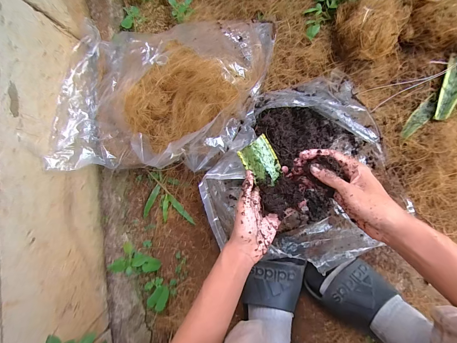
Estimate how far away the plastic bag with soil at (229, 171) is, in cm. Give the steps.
Edges: (322, 86), (322, 273)
Actual size ~ 35.8 cm
Size in the image = 273 - 86 = 187 px
Focal length ~ 240 px
Depth = focal length * actual size / size in the image = 240 * 35.8 / 187 = 45.9 cm
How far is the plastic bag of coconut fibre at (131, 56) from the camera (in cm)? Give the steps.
Edges: (58, 94), (258, 92)
Actual size ~ 37.1 cm
Size in the image = sqrt((258 - 58)**2 + (94 - 92)**2) = 200 px
Depth = focal length * actual size / size in the image = 240 * 37.1 / 200 = 44.5 cm
